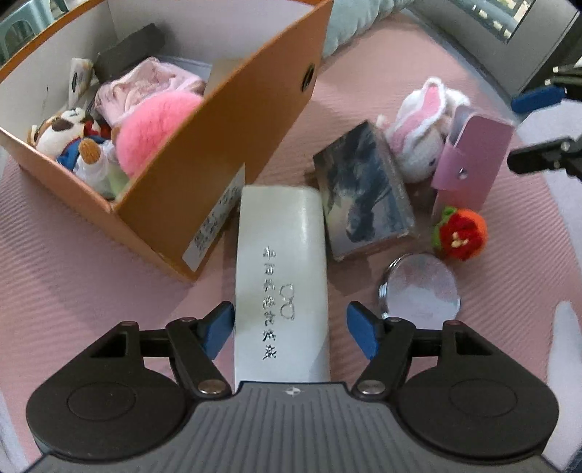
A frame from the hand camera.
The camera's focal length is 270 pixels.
Could you work out the distance between point (509, 266) and the horse-picture box near (364, 197)? [cm] Leave out the unit. Answer: 18.6
Estimate the true distance between the orange box near (204, 153) and point (254, 30). [cm] Leave out the unit. Answer: 16.4
Say which is more distant from the camera: the orange box near (204, 153) or the horse-picture box near (364, 197). Answer: horse-picture box
In terms of distance from the camera, does the crocheted orange fruit near (462, 229) exceed point (474, 112)? Answer: yep
